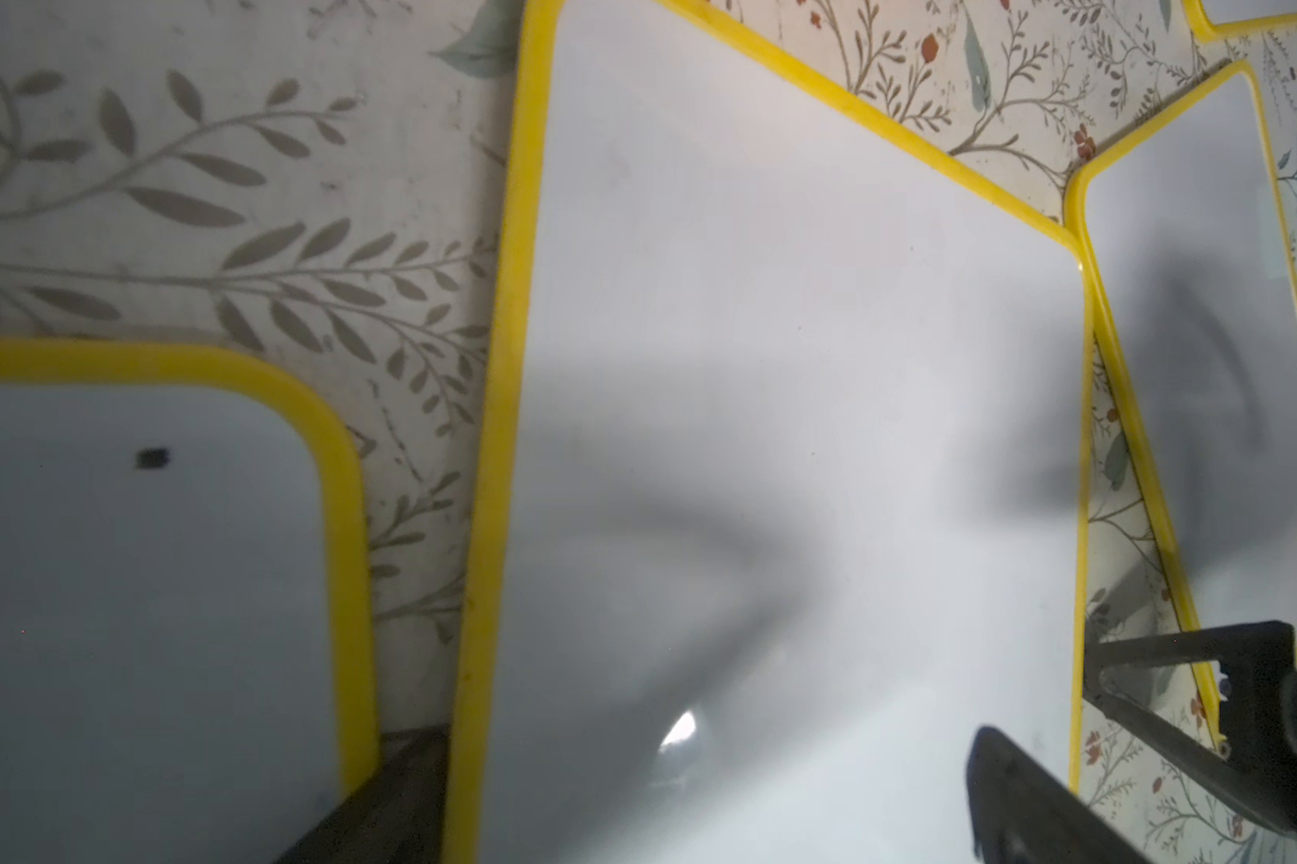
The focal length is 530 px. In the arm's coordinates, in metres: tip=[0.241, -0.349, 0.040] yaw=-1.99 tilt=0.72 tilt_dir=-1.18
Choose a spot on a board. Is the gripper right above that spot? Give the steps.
Board: pixel (170, 665)
Spot straight below the gripper: (651, 707)
Gap right in the image ~ -0.078 m
Gap up in the image ~ 0.021 m
Image right, in the arm's axes = (cos(yaw), sin(yaw)) = (cos(-1.99), sin(-1.99)) = (-0.407, -0.913)
Image up, in the arm's axes = (-sin(yaw), cos(yaw)) = (0.913, -0.407)
Move = gap right * image right + gap up * image up = -0.078 * (-0.407, -0.913) + 0.021 * (0.913, -0.407) = (0.051, 0.063) m
Goal = tip + move = (0.241, -0.349) + (0.051, 0.063) = (0.292, -0.286) m
Distance to move = sqrt(0.051**2 + 0.063**2) = 0.081 m
Lined up (within 0.02 m)? 0.081 >= 0.02, so no
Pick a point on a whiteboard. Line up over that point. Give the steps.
Whiteboard: pixel (787, 539)
Spot straight below the gripper: (651, 707)
Gap right in the image ~ 0.035 m
Gap up in the image ~ 0.032 m
Image right, in the arm's axes = (cos(yaw), sin(yaw)) = (cos(-1.99), sin(-1.99)) = (-0.407, -0.913)
Image up, in the arm's axes = (-sin(yaw), cos(yaw)) = (0.913, -0.407)
Move = gap right * image right + gap up * image up = 0.035 * (-0.407, -0.913) + 0.032 * (0.913, -0.407) = (0.015, -0.045) m
Goal = tip + move = (0.241, -0.349) + (0.015, -0.045) = (0.256, -0.394) m
Distance to move = sqrt(0.015**2 + (-0.045)**2) = 0.047 m
Lined up already (within 0.02 m)? 0.047 >= 0.02, so no
